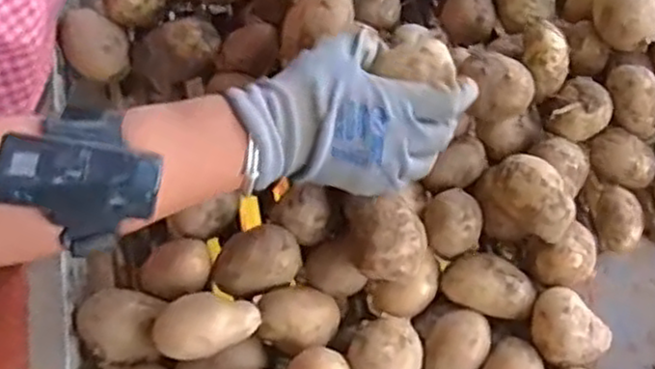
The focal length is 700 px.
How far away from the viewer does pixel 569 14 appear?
0.60 metres

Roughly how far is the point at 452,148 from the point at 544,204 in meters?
0.10

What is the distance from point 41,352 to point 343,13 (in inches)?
12.67

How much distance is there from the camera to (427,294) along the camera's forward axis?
531 mm

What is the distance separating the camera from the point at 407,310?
1.732 ft

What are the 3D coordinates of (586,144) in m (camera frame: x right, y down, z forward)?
(0.220, -0.033, 0.566)

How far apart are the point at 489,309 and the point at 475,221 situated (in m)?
0.07

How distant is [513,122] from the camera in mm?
562

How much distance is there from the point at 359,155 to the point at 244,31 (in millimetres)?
233

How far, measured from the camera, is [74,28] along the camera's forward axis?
0.62 meters

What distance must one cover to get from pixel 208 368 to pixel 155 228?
0.13 m

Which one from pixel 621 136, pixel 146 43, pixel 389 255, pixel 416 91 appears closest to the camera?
pixel 416 91

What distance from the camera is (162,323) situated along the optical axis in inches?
20.33

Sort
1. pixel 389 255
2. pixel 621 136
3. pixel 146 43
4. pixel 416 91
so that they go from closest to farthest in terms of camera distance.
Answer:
pixel 416 91 → pixel 389 255 → pixel 621 136 → pixel 146 43

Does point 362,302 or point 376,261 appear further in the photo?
point 362,302

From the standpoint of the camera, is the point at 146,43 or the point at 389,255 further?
the point at 146,43

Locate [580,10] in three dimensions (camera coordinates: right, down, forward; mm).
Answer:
(229, -158, 596)

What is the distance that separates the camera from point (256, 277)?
0.53m

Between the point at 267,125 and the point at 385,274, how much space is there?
0.15m

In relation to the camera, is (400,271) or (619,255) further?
(619,255)

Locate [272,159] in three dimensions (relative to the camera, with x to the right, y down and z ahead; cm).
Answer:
(-3.1, -1.5, 42.5)

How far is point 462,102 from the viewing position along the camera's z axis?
44.9 centimetres

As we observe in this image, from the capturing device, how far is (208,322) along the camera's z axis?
505 millimetres
